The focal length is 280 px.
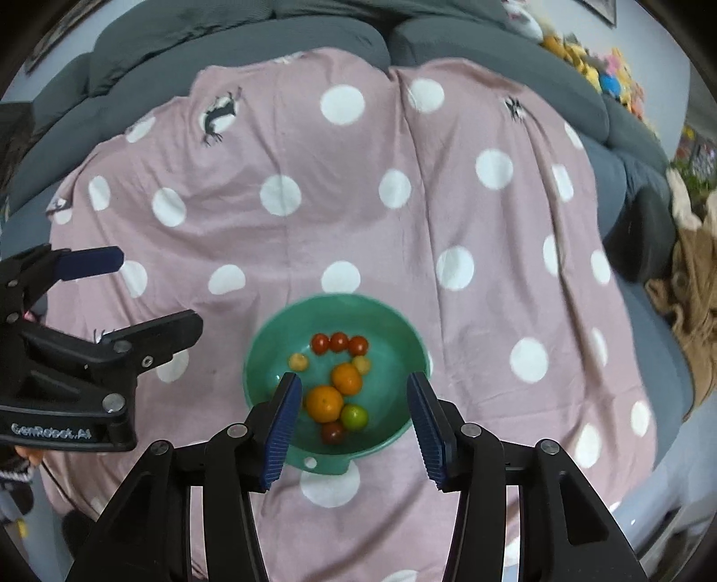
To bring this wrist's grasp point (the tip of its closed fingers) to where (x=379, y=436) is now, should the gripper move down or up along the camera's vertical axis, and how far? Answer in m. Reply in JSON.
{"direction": "down", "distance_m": 0.116}

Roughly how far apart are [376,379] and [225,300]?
0.894 feet

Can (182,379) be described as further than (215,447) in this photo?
Yes

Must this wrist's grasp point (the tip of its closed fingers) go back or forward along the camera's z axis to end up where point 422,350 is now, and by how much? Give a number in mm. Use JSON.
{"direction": "forward", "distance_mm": 169}

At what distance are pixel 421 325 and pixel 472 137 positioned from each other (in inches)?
13.25

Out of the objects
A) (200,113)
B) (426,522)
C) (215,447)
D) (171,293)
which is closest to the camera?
(215,447)

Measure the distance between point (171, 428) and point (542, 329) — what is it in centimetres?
57.8

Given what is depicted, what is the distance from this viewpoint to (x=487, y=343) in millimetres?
389

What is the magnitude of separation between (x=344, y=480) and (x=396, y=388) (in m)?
0.135

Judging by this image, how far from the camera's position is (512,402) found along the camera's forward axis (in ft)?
1.080

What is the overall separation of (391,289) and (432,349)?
0.405ft

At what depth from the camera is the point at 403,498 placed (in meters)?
0.253

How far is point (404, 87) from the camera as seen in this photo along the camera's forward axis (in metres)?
0.363

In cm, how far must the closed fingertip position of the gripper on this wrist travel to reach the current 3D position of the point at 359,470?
21.3

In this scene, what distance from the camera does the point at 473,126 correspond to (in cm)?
37.0

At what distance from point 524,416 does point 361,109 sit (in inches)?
20.20

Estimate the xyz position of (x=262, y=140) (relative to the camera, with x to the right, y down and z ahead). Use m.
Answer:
(-0.144, -0.253, 0.348)

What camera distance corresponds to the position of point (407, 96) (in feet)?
1.212

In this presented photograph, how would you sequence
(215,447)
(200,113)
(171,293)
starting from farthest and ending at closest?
(171,293)
(200,113)
(215,447)

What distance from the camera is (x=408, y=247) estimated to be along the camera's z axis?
47.1cm

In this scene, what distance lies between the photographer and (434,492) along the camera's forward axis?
0.834 feet

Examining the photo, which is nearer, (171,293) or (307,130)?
(307,130)

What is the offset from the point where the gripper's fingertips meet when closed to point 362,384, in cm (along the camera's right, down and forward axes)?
(0.5, 6.6, 22.4)

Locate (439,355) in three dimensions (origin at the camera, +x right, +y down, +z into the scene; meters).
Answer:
(0.124, 0.074, 0.401)

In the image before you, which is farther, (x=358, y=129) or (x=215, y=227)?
(x=215, y=227)

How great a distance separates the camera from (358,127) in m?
0.365

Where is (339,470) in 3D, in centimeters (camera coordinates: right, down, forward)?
(-1.6, 14.9, 21.9)
